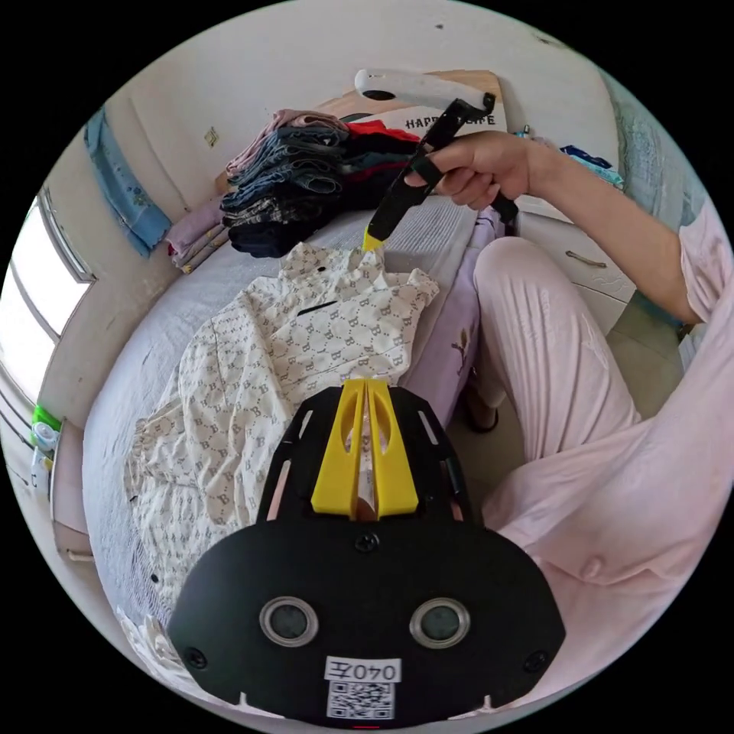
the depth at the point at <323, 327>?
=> Around 28.3 cm
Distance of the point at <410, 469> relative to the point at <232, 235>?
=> Around 97.1 cm
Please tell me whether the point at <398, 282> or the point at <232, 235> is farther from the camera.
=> The point at <232, 235>
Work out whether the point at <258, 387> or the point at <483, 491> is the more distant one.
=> The point at <483, 491>
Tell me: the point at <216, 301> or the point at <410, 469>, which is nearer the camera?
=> The point at <410, 469>
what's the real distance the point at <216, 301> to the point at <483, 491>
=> Around 105.5 cm
